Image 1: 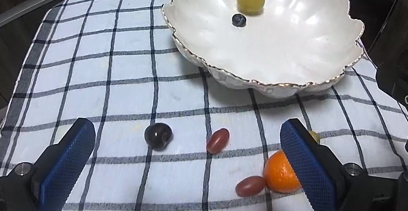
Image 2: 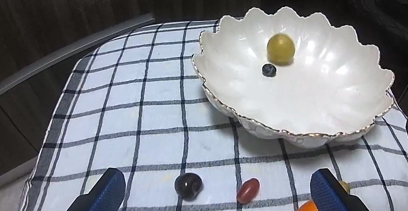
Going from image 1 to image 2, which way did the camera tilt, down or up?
up
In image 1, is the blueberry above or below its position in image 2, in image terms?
above
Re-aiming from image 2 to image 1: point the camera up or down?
down
